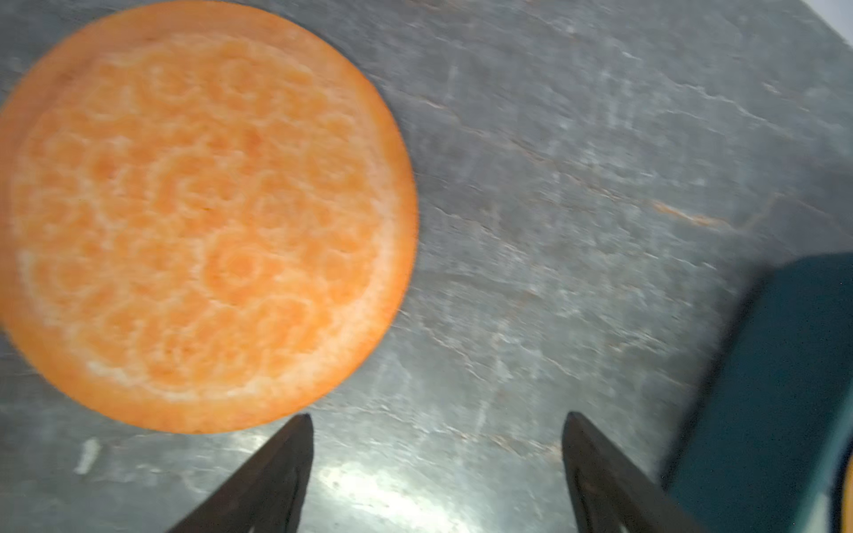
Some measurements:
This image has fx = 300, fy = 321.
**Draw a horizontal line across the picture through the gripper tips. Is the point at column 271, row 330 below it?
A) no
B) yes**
A)

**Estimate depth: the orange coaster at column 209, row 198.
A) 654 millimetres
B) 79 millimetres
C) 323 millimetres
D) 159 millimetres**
D)

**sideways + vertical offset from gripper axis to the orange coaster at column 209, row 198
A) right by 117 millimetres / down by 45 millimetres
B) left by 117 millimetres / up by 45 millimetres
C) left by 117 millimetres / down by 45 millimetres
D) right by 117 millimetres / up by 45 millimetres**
B)

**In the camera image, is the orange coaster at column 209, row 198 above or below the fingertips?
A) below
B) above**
B)

